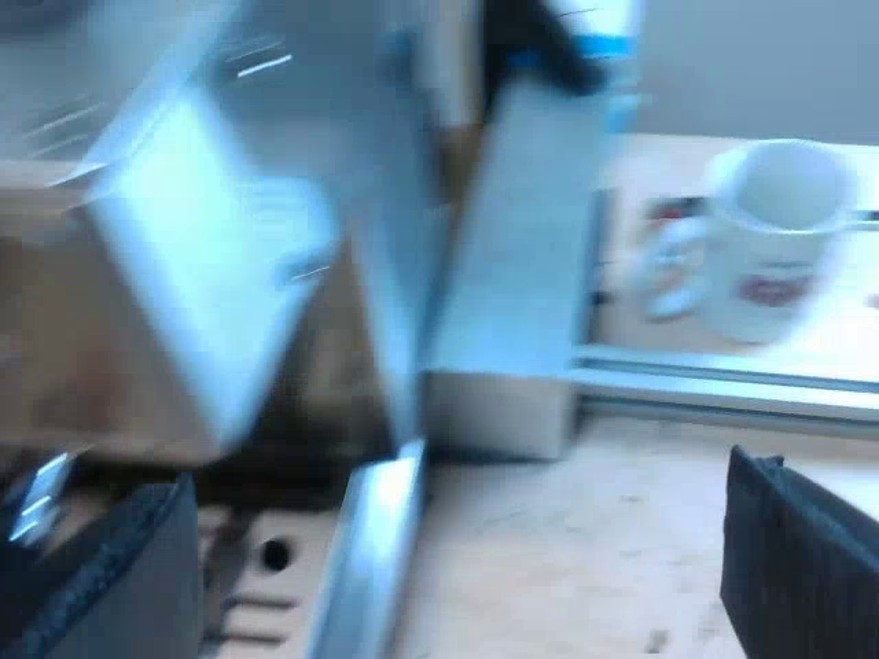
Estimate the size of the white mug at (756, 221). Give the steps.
Actual span ≈ 11.6 cm
Opposite edges: (702, 316), (804, 141)
Span in the image = √((804 − 702)² + (316 − 141)²) = 203 px
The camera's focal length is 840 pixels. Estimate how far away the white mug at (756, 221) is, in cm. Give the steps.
Distance = focal length × actual span ÷ span in the image = 840 × 11.6 ÷ 203 = 48.0 cm
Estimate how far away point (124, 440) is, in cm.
23.5
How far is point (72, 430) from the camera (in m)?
0.238
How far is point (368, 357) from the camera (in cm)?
37.3
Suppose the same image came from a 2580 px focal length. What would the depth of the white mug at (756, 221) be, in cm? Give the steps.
Distance = focal length × actual span ÷ span in the image = 2580 × 11.6 ÷ 203 = 147.4 cm
